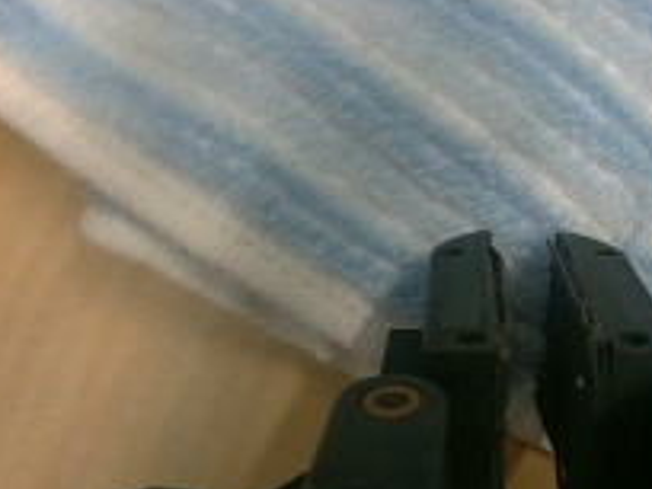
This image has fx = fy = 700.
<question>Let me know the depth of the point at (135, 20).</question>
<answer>Roughly 134 mm from the viewpoint.</answer>
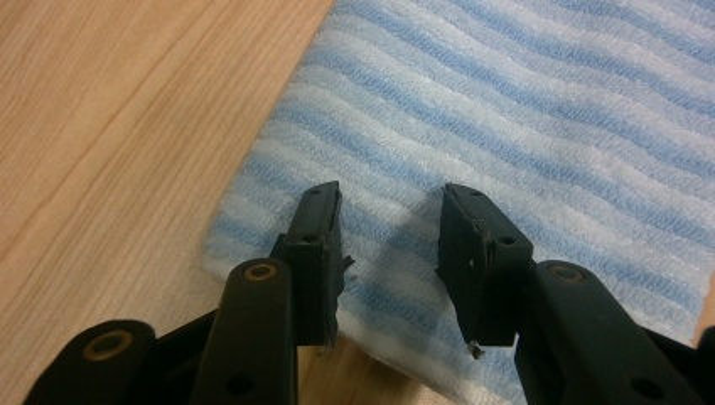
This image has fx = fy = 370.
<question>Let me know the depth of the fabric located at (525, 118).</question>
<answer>Roughly 130 mm from the viewpoint.</answer>
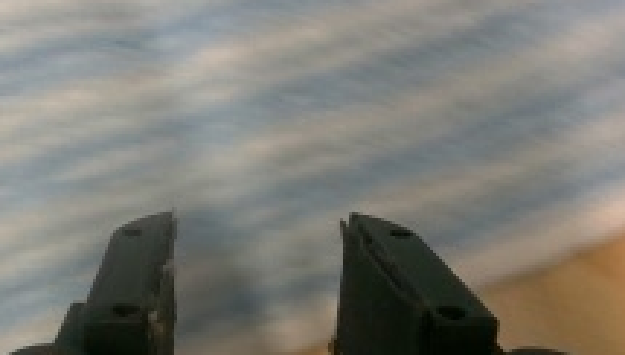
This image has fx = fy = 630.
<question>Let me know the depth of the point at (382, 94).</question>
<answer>Roughly 136 mm from the viewpoint.</answer>
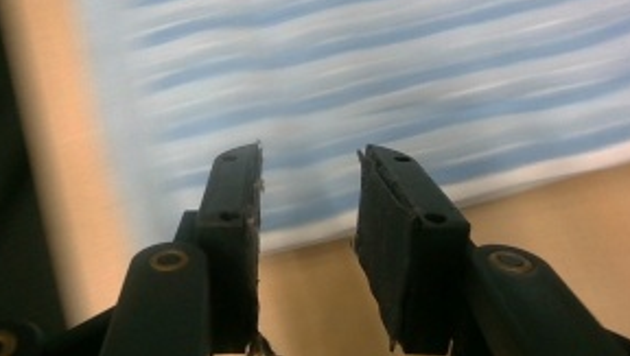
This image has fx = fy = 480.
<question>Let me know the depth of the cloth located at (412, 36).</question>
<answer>Roughly 187 mm from the viewpoint.</answer>
